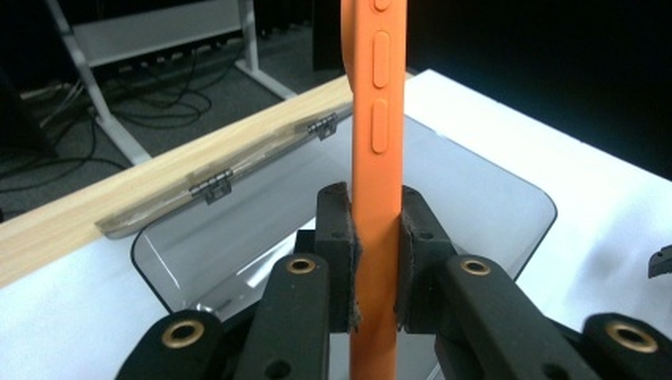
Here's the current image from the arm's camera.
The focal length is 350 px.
Judging from the image, how far is the open box seen at [484, 186] from the case seen at [379, 119]? [centimetres]
Answer:
21.8 centimeters
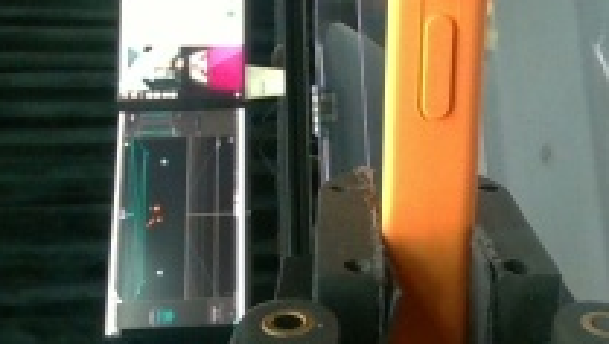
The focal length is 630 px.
Judging from the image, how far is the case seen at [438, 97] from the spot at pixel [10, 51]? [centimetres]
Answer:
228.1 centimeters
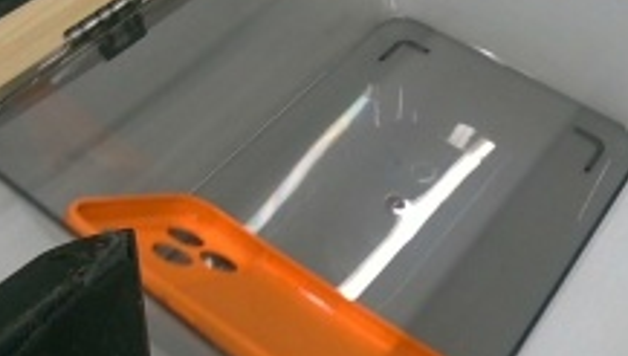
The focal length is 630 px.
Judging from the image, how far is the spot at pixel [600, 91] from the spot at pixel [386, 53]? [centimetres]
Answer:
11.7 centimeters
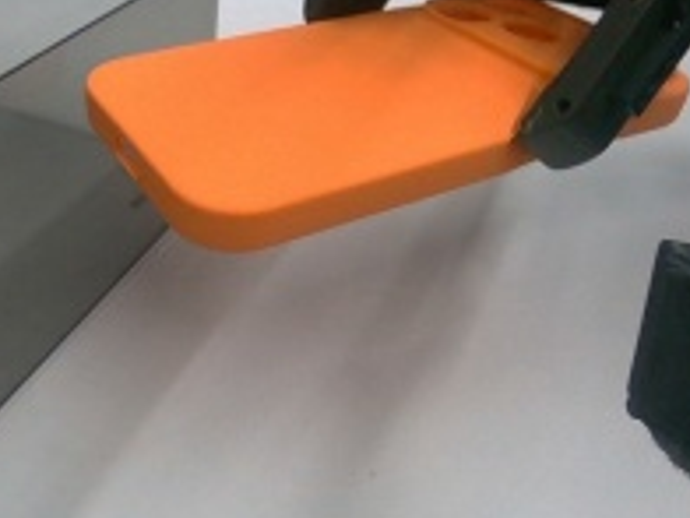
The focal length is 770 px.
Judging from the image, how far is the spot at pixel [244, 308] from the case seen at [329, 118]? [centimetres]
Answer:
9.9 centimeters
